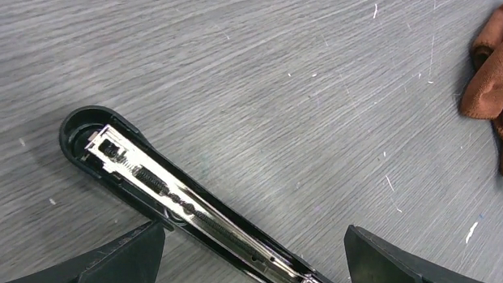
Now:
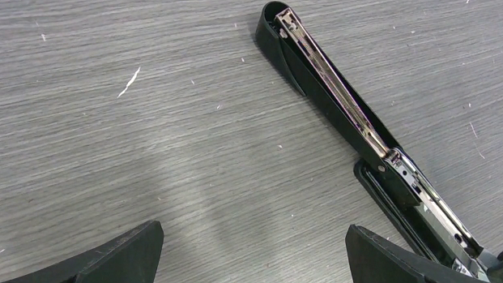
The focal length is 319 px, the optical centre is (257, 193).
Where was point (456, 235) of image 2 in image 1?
out of view
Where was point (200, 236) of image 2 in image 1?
out of view
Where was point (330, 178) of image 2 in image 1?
out of view
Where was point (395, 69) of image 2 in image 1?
[297, 136]
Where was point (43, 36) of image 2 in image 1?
out of view
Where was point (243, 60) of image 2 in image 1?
[53, 202]
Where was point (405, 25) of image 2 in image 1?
[303, 67]
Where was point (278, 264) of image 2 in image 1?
out of view
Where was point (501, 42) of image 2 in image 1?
[412, 63]
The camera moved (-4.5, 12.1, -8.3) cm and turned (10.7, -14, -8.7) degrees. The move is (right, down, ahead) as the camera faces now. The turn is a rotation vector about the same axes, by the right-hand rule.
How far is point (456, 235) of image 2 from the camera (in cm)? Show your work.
In image 1: out of view, so can't triangulate
Estimated depth ≈ 25.9 cm
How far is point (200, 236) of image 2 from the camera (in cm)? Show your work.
In image 1: out of view, so can't triangulate
Estimated depth ≈ 21.8 cm
